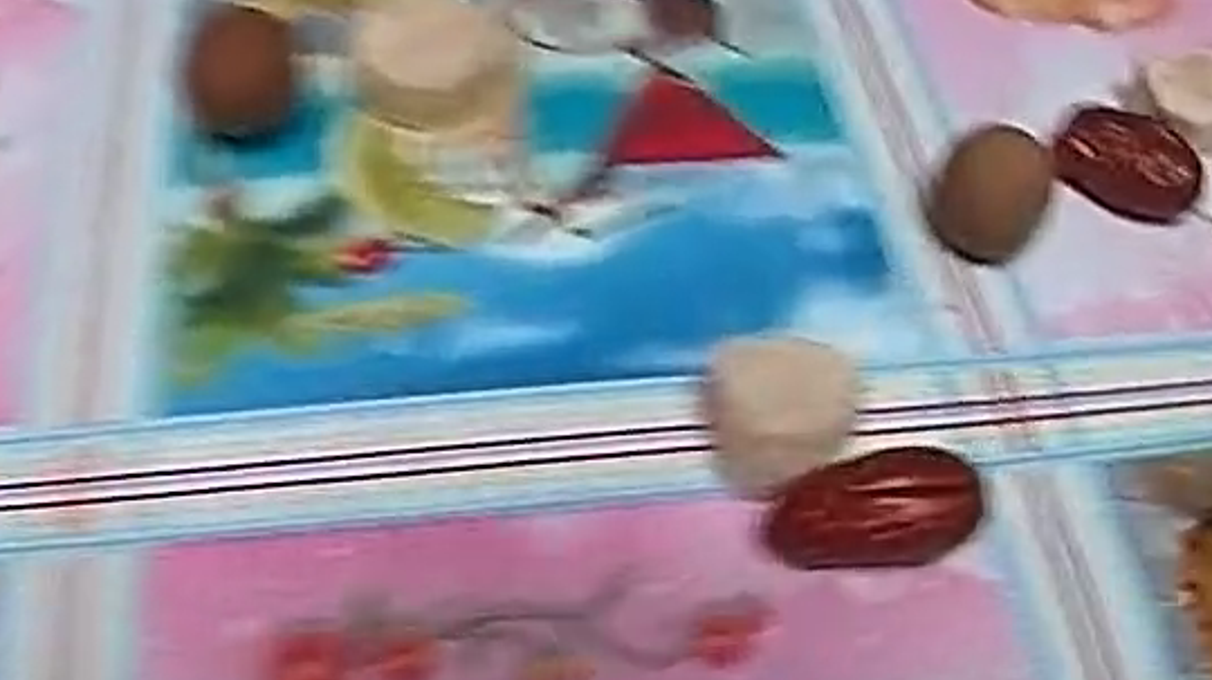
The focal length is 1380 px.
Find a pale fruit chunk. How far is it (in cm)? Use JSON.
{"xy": [786, 398], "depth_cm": 19.1}
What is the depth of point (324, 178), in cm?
23.2
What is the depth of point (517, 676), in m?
0.179
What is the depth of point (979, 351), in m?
0.215
